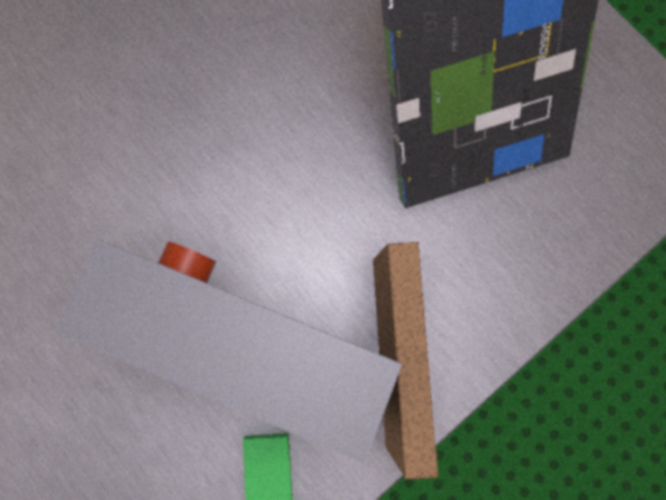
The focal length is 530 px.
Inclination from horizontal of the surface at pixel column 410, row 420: 1 degree
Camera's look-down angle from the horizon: 81 degrees
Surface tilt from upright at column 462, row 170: 38 degrees
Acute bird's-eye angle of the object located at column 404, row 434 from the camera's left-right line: 87 degrees
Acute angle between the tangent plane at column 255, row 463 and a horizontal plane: 0 degrees
